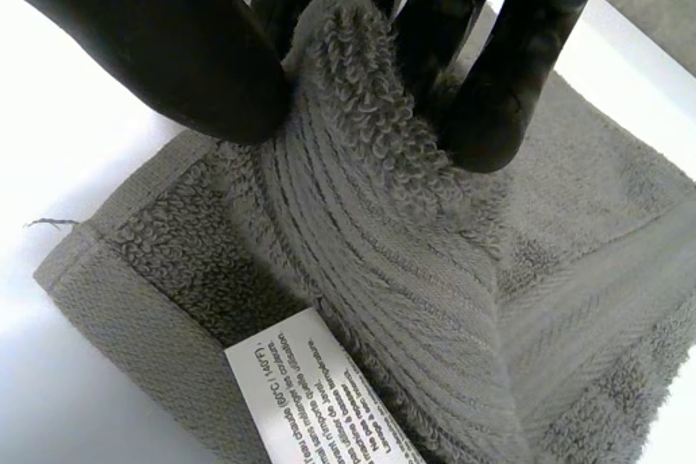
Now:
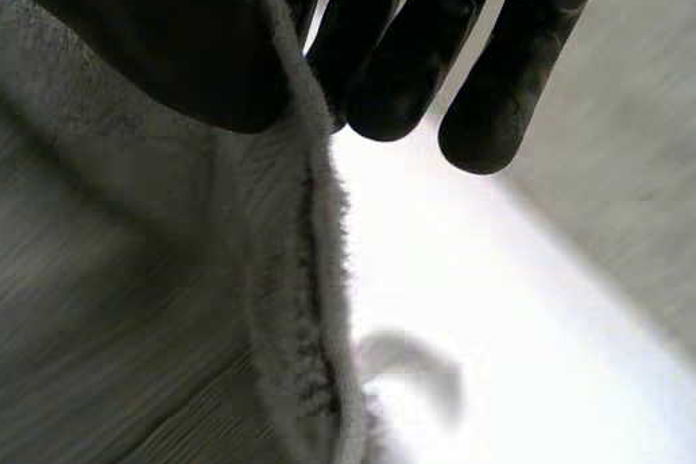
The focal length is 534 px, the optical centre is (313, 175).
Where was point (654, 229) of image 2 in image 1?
out of view
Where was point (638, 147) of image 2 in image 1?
out of view
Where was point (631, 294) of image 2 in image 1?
out of view
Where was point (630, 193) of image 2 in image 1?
out of view
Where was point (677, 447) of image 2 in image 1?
out of view
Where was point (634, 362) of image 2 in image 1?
out of view
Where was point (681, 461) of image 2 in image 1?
out of view
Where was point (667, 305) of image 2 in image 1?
out of view
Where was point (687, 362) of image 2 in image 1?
out of view
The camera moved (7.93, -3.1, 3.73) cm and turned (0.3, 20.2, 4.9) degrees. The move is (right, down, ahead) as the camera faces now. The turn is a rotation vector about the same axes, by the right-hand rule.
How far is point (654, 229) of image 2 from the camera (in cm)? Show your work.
In image 1: out of view, so can't triangulate
Depth ≈ 58.9 cm
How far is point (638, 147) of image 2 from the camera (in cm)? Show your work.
In image 1: out of view, so can't triangulate
Depth ≈ 57.9 cm
